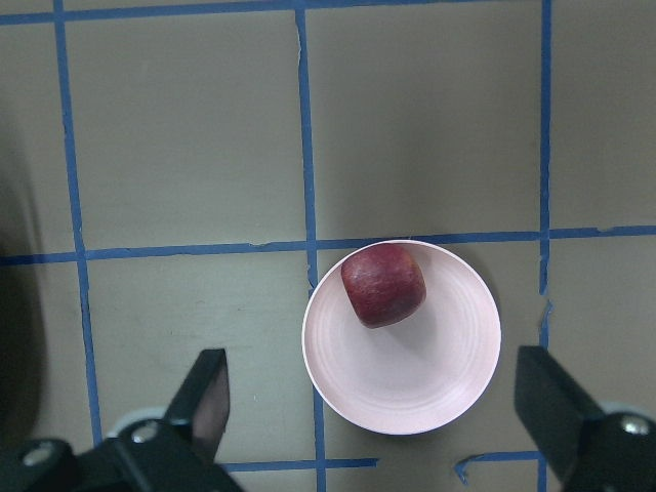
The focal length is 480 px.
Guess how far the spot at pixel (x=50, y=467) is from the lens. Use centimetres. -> About 8.9cm.
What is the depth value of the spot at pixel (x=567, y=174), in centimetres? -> About 48.7cm.
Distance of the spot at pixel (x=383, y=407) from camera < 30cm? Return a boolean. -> false
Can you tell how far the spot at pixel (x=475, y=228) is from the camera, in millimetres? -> Its depth is about 493mm.
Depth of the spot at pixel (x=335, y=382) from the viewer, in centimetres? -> Close to 49.6cm.
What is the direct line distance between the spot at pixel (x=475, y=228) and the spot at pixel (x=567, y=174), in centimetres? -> Best guess: 10.7cm.
